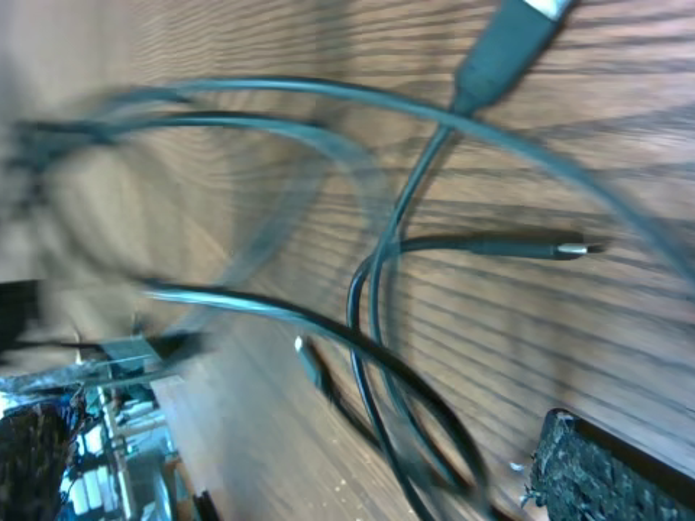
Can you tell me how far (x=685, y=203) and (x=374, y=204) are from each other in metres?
0.108

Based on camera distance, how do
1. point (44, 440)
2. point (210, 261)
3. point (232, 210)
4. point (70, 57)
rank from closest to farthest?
point (44, 440)
point (232, 210)
point (210, 261)
point (70, 57)

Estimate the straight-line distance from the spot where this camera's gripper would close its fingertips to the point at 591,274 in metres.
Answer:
0.080

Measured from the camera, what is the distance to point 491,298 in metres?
0.151

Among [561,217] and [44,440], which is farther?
[561,217]

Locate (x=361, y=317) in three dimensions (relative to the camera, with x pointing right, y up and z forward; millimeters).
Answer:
(6, -26, 213)

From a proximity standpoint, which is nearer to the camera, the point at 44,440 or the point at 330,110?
the point at 44,440

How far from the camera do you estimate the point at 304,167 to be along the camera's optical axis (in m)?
0.235

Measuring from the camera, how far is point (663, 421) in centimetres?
11.4

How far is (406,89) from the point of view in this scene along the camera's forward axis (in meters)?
0.165

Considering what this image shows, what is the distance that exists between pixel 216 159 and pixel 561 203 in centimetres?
27.3

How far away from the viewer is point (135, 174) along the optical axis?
2.172 feet

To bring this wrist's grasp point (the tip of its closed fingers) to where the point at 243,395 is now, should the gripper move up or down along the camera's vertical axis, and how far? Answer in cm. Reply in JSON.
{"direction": "down", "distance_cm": 7.8}

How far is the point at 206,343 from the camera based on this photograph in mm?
461

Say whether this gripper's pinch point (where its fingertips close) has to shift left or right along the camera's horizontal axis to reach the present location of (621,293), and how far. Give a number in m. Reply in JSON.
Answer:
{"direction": "right", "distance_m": 0.073}

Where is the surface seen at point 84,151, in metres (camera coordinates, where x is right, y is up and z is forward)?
(-0.445, 0.185, 0.761)

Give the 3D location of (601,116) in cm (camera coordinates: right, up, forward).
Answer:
(5.9, 3.4, 11.4)

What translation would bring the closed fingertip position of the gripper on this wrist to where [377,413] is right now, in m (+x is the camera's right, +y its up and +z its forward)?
(0.021, -0.035, 0.120)

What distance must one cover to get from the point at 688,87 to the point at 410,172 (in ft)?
0.281

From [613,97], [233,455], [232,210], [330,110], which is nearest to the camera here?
[613,97]

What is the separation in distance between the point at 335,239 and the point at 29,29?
735 mm

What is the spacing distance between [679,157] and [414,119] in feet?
0.268

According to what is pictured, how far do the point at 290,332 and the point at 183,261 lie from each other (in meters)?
0.256

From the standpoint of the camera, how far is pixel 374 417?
0.214m

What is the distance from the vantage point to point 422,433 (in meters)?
0.191

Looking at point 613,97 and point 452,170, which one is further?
point 452,170

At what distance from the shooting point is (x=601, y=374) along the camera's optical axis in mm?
125
